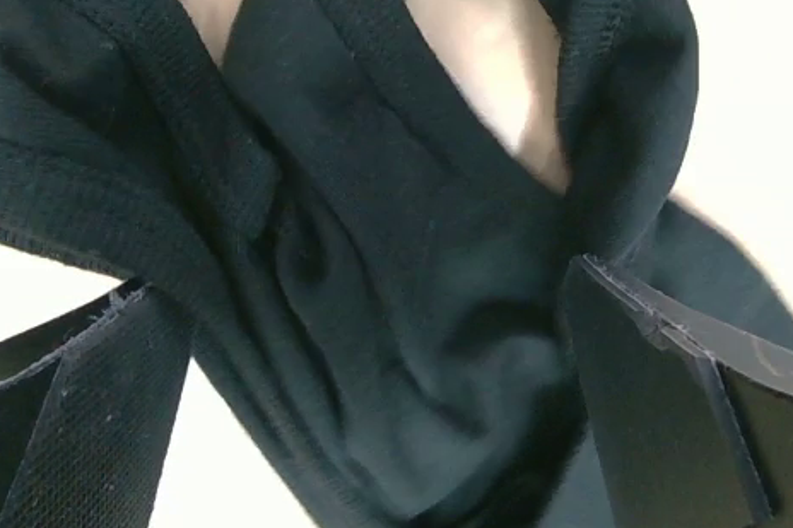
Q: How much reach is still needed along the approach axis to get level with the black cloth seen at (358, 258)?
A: 0.5 cm
